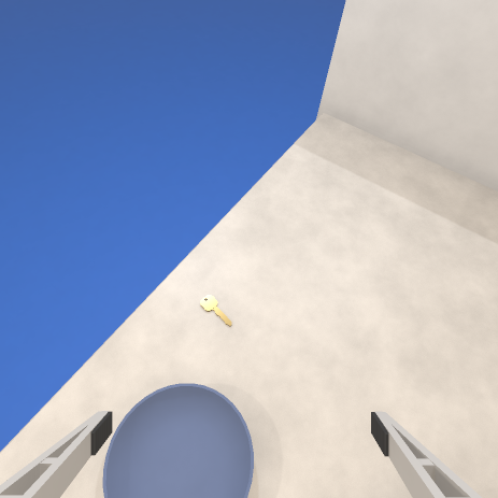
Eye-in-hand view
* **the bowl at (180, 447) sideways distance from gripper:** Left: 7.5 centimetres.
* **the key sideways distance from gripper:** Left: 5.2 centimetres.
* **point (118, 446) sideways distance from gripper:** Left: 13.3 centimetres.
